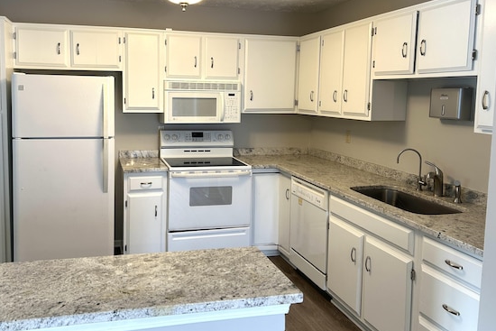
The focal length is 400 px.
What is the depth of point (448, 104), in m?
2.48
